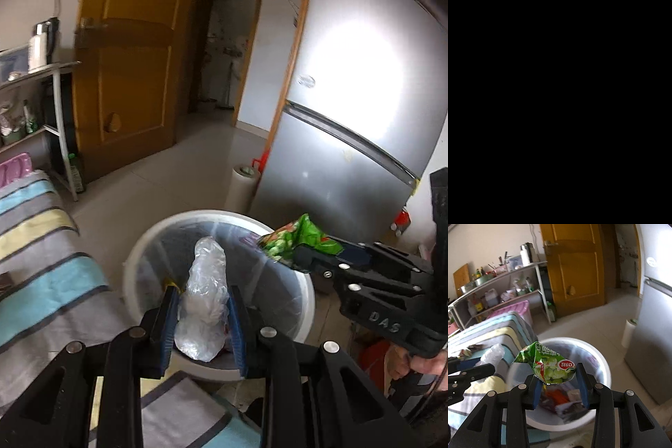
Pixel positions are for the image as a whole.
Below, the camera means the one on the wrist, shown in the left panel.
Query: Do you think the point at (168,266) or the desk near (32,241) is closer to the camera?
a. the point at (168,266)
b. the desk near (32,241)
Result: b.
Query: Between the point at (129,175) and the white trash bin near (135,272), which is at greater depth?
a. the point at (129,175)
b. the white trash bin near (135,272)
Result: a.
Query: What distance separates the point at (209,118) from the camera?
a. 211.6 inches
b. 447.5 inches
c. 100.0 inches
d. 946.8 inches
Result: c.
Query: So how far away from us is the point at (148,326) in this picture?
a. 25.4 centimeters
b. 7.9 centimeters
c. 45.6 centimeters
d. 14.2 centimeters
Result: b.
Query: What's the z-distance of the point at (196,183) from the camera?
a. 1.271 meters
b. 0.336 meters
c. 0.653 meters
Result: a.
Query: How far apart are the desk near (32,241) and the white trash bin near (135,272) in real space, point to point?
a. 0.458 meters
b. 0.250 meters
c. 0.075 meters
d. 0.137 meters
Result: d.
